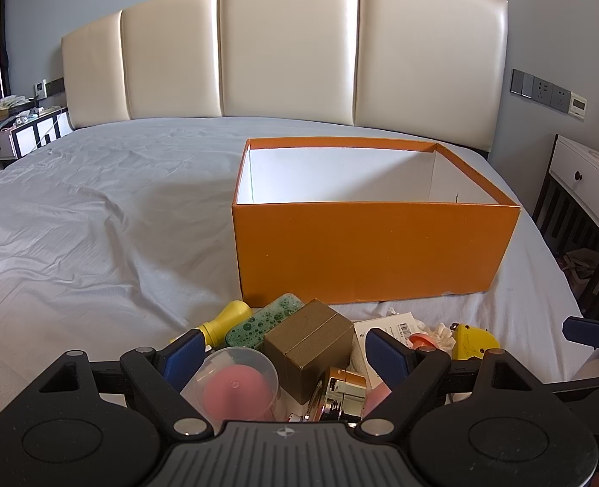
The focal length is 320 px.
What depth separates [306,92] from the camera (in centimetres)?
95.7

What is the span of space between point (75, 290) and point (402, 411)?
0.407 metres

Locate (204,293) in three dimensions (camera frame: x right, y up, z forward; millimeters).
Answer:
(-105, -55, 339)

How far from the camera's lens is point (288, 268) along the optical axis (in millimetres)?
296

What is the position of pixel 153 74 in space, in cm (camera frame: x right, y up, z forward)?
(-56.4, 67.1, 103.1)

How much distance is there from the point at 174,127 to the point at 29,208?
1.956 ft

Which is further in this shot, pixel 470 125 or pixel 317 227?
pixel 470 125

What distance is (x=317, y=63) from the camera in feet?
2.935

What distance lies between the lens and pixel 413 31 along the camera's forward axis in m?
0.747

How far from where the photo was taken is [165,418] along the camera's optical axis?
0.195ft

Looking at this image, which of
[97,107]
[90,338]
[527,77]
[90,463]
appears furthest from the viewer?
[97,107]

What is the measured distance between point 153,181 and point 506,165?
1.106 m

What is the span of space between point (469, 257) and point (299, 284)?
0.185 meters

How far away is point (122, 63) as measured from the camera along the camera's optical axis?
40.29 inches

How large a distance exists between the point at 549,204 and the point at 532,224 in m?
0.667

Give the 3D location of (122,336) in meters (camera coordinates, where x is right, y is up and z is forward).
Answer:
(-0.180, -0.094, 0.280)

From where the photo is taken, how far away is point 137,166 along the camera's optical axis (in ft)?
2.291

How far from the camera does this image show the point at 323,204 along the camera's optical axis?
261 mm

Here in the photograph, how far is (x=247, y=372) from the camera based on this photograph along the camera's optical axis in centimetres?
21.1

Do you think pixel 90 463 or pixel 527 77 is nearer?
pixel 90 463

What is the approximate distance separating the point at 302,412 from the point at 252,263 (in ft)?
0.456

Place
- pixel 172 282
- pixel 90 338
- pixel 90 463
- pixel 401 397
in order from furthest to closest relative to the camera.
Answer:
pixel 172 282 → pixel 90 338 → pixel 401 397 → pixel 90 463

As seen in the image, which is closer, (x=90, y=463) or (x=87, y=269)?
(x=90, y=463)
